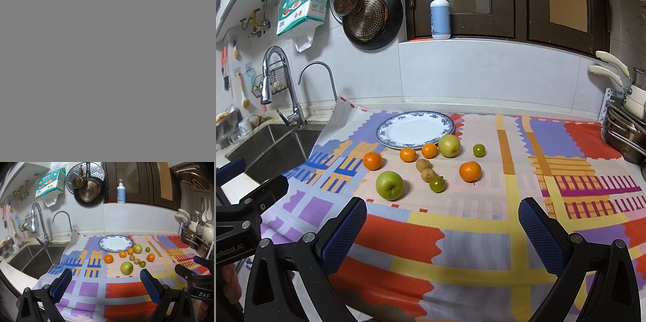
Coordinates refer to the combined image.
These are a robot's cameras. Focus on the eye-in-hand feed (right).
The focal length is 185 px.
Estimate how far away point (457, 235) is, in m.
0.24
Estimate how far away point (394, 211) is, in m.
0.28
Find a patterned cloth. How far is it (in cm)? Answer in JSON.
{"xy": [470, 225], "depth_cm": 25.8}
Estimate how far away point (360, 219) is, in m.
0.10
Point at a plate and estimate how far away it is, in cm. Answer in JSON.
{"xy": [392, 134], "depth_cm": 50.1}
